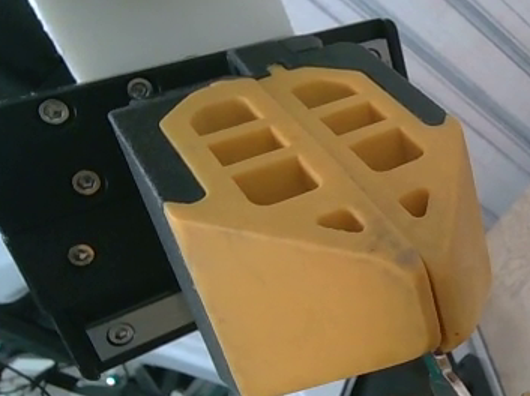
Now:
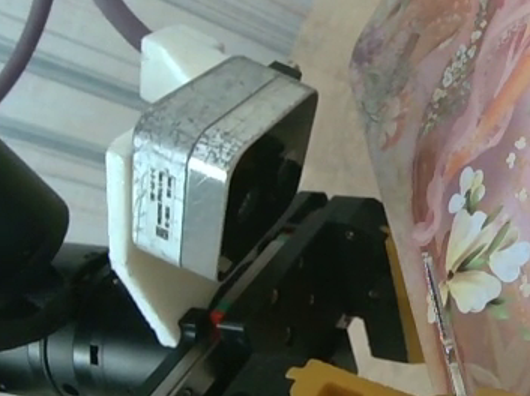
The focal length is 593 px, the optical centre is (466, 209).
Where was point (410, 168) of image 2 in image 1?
out of view
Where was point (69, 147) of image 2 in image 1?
[443, 69]
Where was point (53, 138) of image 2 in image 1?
[435, 58]
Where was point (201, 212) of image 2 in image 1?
out of view
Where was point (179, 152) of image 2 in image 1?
out of view
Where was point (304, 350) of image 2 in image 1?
out of view
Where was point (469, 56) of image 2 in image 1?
out of view
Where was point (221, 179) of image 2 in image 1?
out of view
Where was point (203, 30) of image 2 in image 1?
out of view
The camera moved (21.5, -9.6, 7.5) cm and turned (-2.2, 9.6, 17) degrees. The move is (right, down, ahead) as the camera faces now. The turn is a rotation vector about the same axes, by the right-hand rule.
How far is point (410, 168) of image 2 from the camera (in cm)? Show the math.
Match in image 1: out of view, so can't triangulate
Depth by eye: about 16.0 cm
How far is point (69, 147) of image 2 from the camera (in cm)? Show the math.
Match in image 1: (443, 69)
Lens distortion: small
Without the rotation = (443, 69) rotated by (2.2, -9.6, -17) degrees = (297, 69)
Parallax in x = 297 - 69 = 228 px
Pixels from centre = 297 - 466 = -169 px
Depth = (focal length * move right - pixels from centre * move ahead) / parallax = (593 * 21.5 - (-169) * 7.5) / 228 = (12749.5 - (-1267.5)) / 228 = 14017 / 228 = 61.5 cm
